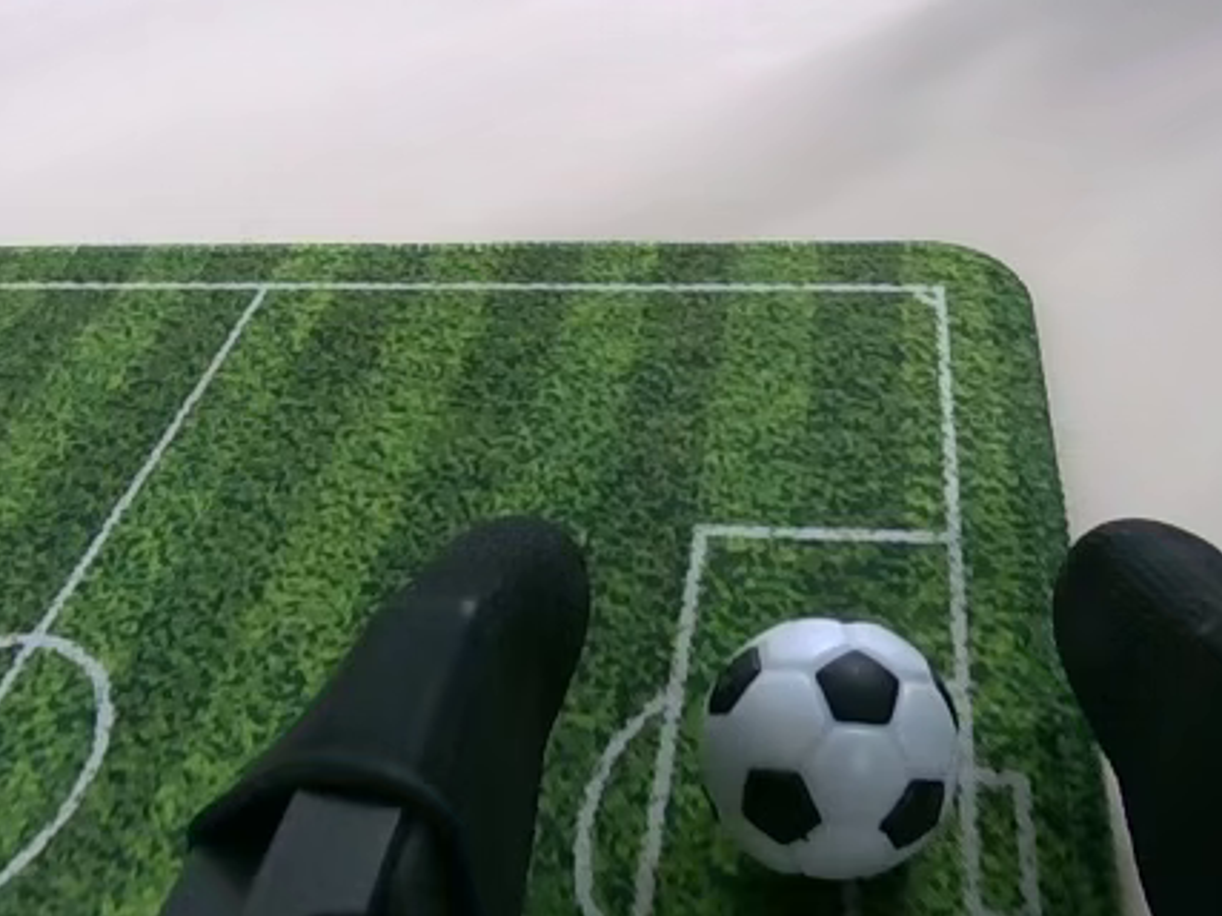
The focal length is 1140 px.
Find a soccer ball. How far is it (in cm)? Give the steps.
Pixel: (825, 751)
Endpoints: (705, 716), (957, 782)
Apparent size = √((957 − 705)² + (782 − 716)²) = 260 px
Physical size ≈ 2.3 cm
Distance from the camera = focal length × physical size / apparent size = 1140 × 2.3 / 260 = 10.1 cm
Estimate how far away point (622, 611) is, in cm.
13.0
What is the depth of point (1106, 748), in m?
0.099
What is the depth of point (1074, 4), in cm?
25.1
